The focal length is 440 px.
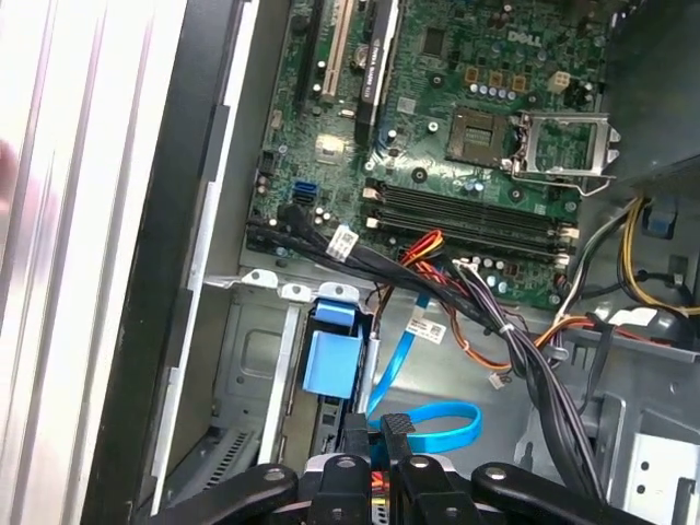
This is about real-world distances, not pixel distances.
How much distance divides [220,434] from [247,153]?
7.98 inches

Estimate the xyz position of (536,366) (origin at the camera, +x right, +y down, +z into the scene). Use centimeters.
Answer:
(11.1, 5.8, 25.3)

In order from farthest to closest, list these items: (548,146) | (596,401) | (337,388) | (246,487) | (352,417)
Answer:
(548,146) > (596,401) > (337,388) > (352,417) > (246,487)

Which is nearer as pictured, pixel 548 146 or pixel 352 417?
pixel 352 417

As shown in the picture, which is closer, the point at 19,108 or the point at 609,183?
the point at 609,183

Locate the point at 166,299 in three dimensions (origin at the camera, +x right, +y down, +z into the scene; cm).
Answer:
(-7.0, 1.2, 16.7)

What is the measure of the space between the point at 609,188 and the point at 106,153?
382 millimetres

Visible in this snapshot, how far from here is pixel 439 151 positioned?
0.326 metres

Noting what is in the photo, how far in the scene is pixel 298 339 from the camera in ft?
0.628

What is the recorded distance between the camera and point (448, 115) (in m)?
0.327

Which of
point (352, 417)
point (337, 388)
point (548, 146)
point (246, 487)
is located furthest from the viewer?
point (548, 146)

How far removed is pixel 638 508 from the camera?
180 mm

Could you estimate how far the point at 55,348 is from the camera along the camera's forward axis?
0.338m

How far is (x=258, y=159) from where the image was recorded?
320mm

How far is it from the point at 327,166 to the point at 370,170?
0.032 m

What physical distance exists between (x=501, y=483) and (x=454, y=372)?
0.239m

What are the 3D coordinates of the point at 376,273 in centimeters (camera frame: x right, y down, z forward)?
(1.7, 0.4, 25.7)

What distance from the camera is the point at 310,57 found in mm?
321

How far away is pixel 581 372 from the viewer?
0.274 meters

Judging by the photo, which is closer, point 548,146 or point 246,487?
point 246,487

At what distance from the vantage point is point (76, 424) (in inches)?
13.27

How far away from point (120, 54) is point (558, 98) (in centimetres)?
34.4

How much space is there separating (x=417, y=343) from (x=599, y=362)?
12.8 cm
